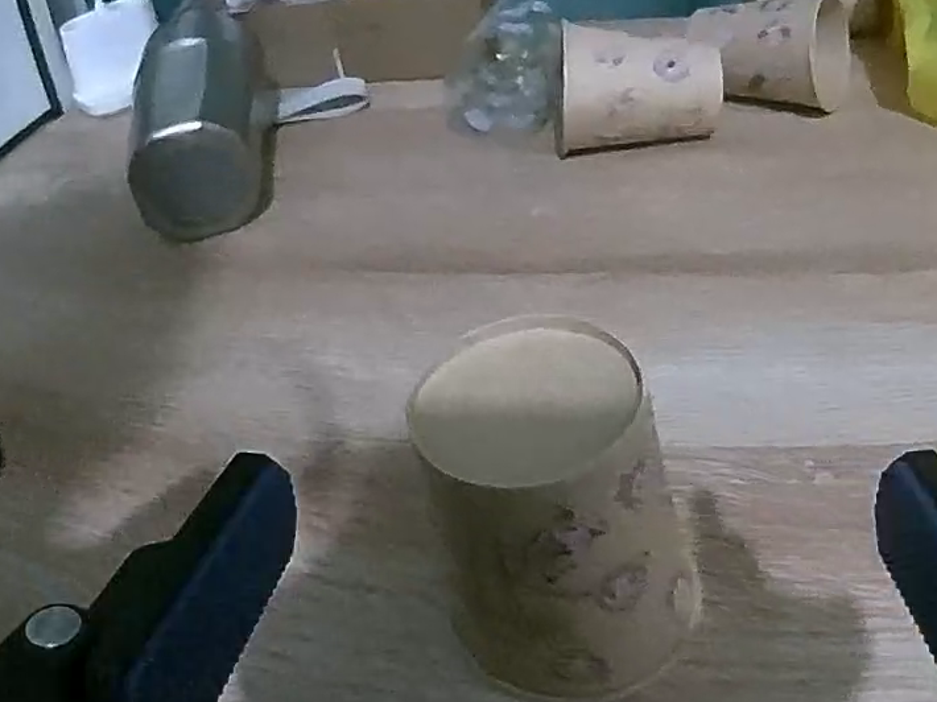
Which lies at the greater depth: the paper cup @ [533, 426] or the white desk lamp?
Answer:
the white desk lamp
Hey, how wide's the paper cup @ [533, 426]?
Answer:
4.8 centimeters
